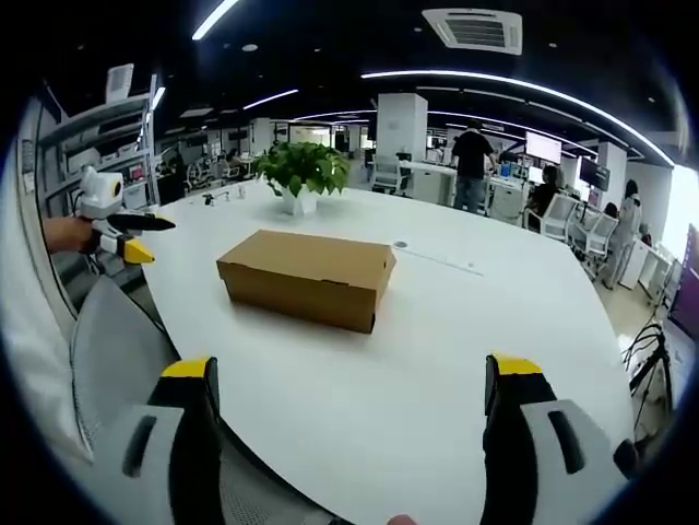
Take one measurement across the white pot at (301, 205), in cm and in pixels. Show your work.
True size ~ 13.5 cm
Edge pixels: (284, 203), (317, 198)
Size in the image = sqrt((317 - 284)**2 + (203 - 198)**2) = 33 px
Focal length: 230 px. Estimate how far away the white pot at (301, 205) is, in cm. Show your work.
Depth = focal length * true size / size in the image = 230 * 13.5 / 33 = 94.1 cm
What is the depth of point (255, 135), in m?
5.438
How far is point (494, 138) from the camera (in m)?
4.835
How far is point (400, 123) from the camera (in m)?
4.969
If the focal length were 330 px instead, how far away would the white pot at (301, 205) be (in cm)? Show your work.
Depth = focal length * true size / size in the image = 330 * 13.5 / 33 = 135.0 cm
